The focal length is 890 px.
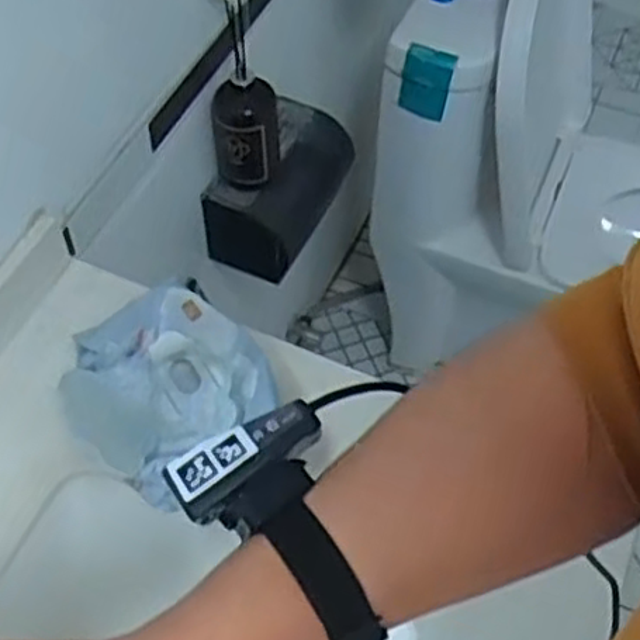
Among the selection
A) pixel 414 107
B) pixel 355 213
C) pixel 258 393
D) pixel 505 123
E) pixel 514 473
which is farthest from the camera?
pixel 355 213

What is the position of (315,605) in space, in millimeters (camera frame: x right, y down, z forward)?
(-2, 116, 361)

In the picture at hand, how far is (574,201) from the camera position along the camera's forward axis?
1.63 meters

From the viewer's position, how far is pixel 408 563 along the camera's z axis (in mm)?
366

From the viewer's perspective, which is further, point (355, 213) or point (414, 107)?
point (355, 213)

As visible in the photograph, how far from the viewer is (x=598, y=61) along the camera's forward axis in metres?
2.54

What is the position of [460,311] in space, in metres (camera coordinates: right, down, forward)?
(0.260, -0.016, 1.659)

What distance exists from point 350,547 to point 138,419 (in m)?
0.39

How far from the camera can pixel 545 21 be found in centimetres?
150.8

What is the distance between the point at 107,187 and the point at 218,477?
1064 millimetres

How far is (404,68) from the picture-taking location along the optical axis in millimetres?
1255

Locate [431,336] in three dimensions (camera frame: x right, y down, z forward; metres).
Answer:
(0.218, 0.033, 1.754)

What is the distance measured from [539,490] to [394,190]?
1.14 metres

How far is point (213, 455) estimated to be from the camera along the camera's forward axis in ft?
1.28

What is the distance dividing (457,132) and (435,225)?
20.7 centimetres

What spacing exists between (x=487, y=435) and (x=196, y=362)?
42.3 cm

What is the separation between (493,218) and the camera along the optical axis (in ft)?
4.90

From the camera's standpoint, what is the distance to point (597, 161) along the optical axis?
5.375 ft

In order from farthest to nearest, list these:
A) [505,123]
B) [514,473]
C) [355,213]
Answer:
[355,213]
[505,123]
[514,473]

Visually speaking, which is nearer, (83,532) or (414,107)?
(83,532)

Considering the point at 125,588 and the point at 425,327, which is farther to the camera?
the point at 425,327

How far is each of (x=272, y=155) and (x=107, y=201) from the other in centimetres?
41.0

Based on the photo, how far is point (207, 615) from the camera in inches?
13.97
